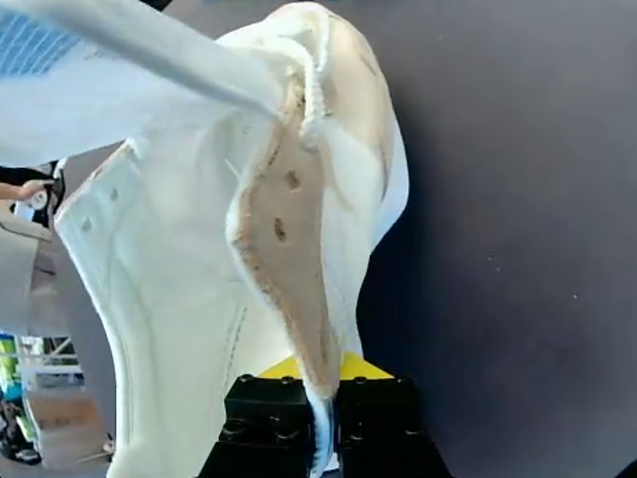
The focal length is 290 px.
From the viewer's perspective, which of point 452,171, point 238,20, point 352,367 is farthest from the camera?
point 238,20

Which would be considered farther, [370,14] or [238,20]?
[238,20]

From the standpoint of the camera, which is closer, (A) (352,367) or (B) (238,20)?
(A) (352,367)

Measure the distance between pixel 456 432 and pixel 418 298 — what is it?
0.303 ft

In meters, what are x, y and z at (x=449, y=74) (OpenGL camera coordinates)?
(0.098, 0.125, -0.179)

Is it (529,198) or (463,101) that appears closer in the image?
(529,198)

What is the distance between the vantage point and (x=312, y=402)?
0.250 feet

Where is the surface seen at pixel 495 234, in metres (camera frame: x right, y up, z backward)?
(0.105, 0.003, -0.151)

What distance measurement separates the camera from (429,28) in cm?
19.2

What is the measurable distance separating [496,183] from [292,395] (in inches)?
6.44

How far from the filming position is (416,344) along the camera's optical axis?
15.9 centimetres

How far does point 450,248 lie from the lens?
0.16 meters

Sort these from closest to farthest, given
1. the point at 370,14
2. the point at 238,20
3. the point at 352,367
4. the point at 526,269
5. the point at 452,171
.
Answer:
the point at 352,367 < the point at 526,269 < the point at 452,171 < the point at 370,14 < the point at 238,20

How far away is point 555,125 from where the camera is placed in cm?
14.1

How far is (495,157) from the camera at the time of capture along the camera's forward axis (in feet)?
0.52

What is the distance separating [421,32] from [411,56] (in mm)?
33

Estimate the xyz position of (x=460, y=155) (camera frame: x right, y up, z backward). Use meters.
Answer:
(0.092, 0.054, -0.168)

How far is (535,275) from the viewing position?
0.14m

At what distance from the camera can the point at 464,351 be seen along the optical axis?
0.15 m

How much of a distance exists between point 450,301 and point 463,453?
0.339 feet

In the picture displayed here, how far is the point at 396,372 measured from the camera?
0.16m

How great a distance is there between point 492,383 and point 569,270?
83 millimetres

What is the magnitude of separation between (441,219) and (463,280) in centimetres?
3.9
